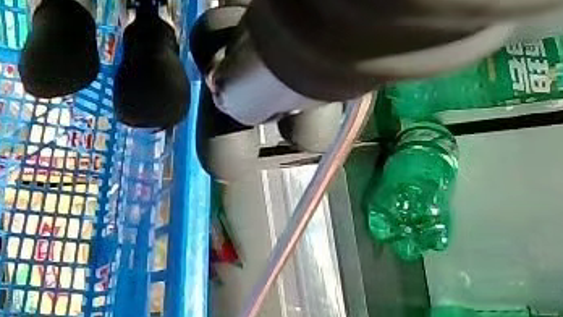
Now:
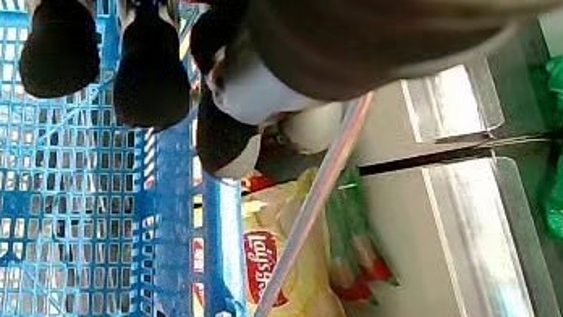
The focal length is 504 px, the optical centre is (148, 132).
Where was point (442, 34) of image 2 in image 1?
on the gripper
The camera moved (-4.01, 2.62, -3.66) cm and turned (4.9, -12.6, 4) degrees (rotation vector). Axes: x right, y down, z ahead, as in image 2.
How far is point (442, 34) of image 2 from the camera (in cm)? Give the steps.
Same point in image 1: it moves with the camera, so can't triangulate
Estimated depth ≈ 6.4 cm
